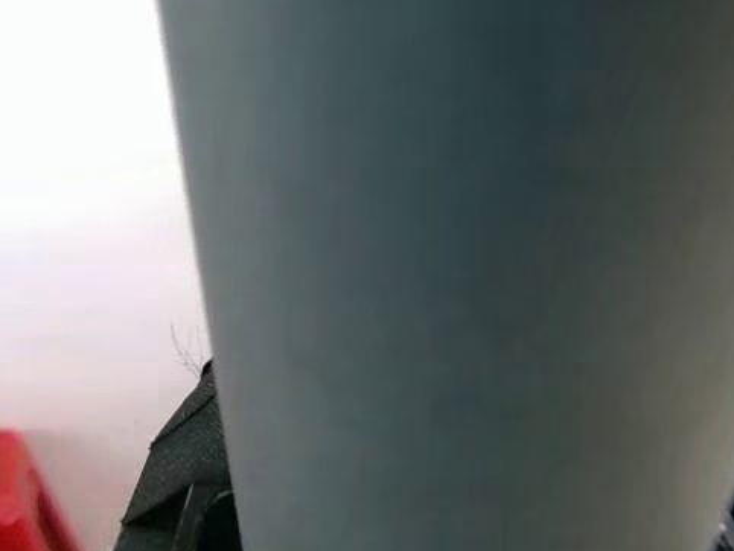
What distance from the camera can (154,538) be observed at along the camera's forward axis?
64mm

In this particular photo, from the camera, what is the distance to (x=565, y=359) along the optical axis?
0.148 ft

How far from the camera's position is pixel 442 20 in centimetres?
3.6

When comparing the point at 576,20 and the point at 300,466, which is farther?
the point at 300,466

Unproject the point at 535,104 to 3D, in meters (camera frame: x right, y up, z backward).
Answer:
(0.010, 0.010, -0.037)

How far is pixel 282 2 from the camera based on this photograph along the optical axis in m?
0.038

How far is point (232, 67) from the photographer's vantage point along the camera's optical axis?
1.67 inches

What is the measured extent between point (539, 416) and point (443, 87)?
0.026m

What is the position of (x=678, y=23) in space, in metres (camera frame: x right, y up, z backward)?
(0.019, 0.015, -0.036)

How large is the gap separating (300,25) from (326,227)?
0.014 m

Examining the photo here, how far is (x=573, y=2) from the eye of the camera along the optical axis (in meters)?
0.035

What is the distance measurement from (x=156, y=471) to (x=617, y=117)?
6.1 centimetres

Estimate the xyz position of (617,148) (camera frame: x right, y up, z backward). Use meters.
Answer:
(0.016, 0.008, -0.038)

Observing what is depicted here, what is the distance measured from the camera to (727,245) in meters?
0.043

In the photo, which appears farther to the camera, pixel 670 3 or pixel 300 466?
pixel 300 466

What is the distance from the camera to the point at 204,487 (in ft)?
0.217

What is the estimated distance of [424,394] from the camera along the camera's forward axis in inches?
1.90
